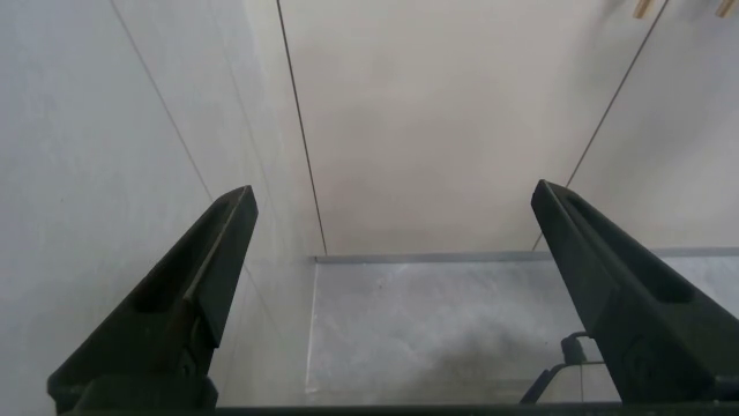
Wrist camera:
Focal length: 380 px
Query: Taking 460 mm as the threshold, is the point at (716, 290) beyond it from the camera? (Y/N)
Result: Y.
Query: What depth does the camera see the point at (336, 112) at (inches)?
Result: Approx. 17.6 in.
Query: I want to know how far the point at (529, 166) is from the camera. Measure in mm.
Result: Approx. 538 mm.
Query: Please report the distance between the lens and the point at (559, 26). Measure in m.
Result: Approx. 0.377 m.
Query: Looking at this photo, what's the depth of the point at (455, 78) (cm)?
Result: Approx. 42.0 cm.
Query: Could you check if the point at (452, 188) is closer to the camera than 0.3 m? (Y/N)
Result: N.
